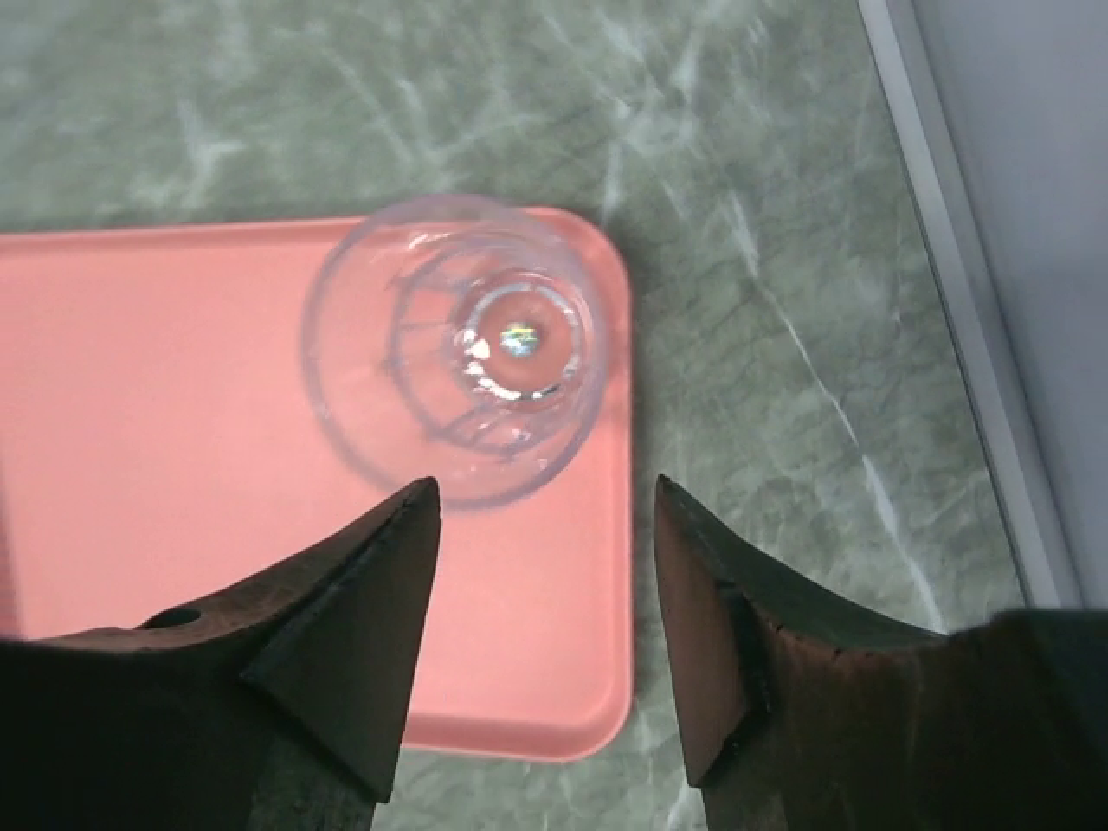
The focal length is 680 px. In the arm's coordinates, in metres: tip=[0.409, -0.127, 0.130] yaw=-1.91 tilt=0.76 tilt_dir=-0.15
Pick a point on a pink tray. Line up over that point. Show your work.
Pink tray: at (170, 466)
Spot straight below the gripper: (610, 419)
Offset right in the image ≈ -0.198 m
Offset up in the image ≈ -0.025 m
Image right, in the arm's axes = (cos(yaw), sin(yaw)) = (cos(-1.91), sin(-1.91)) = (-0.333, -0.943)
Image up, in the arm's axes = (-sin(yaw), cos(yaw)) = (0.943, -0.333)
Move = offset right × image right + offset up × image up = -0.198 × (-0.333, -0.943) + (-0.025) × (0.943, -0.333) = (0.042, 0.195) m
Target = tip + move = (0.409, -0.127) + (0.042, 0.195) = (0.451, 0.068) m
Distance to move = √(0.042² + 0.195²) = 0.199 m
Already lined up (within 0.02 m)? 0.199 ≥ 0.02, so no
